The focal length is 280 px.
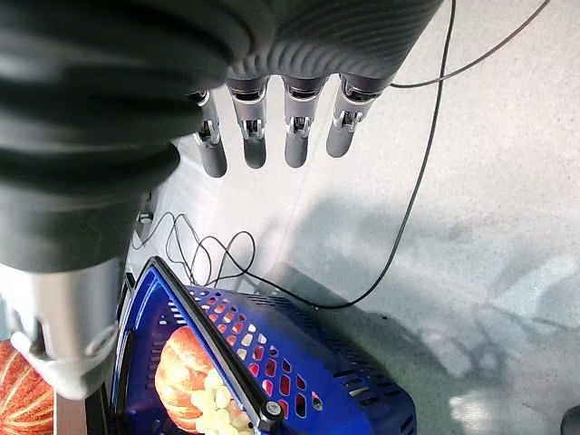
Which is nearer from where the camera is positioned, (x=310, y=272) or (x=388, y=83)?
(x=388, y=83)

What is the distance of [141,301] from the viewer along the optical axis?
510 millimetres

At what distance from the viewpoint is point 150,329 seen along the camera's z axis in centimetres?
53.3

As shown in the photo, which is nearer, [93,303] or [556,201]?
[93,303]

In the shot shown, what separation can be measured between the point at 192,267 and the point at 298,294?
0.619 m

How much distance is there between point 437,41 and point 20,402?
3.292 feet

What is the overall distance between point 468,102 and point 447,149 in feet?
0.293

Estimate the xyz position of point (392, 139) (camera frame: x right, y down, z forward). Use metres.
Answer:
(0.243, -0.200, 0.599)

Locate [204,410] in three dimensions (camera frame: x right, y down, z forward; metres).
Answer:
(-0.101, 0.244, 0.399)

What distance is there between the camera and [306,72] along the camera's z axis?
0.289ft

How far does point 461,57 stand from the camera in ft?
1.730

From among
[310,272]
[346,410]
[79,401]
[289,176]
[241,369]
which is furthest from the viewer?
[289,176]

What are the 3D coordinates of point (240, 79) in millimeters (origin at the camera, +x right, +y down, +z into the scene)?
(-13, -56, 102)

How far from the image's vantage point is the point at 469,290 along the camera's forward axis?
45.9cm

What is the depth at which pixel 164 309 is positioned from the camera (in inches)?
20.76

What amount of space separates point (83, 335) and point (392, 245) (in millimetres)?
557

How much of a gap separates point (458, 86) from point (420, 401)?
55.9cm

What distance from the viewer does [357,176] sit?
2.116 feet

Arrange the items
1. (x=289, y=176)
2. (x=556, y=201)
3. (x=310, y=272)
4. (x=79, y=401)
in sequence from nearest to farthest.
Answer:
(x=556, y=201)
(x=79, y=401)
(x=310, y=272)
(x=289, y=176)

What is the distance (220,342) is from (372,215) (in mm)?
432

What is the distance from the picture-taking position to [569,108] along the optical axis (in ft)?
1.364

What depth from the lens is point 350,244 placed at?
0.616m

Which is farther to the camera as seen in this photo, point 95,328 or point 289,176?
point 289,176
